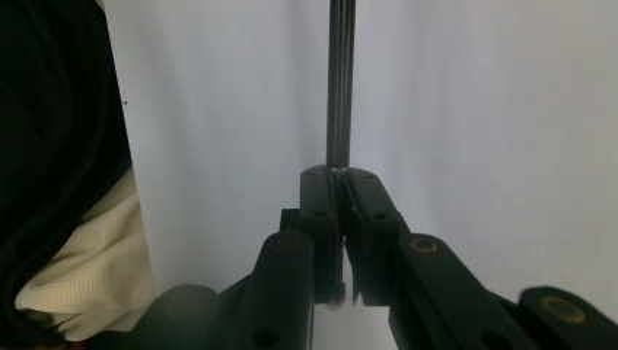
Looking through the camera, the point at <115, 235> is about 0.24 meters away.
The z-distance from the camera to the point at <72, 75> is 0.23 meters.
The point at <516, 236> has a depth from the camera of 0.16 meters.
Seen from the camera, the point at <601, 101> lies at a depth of 0.15 meters.
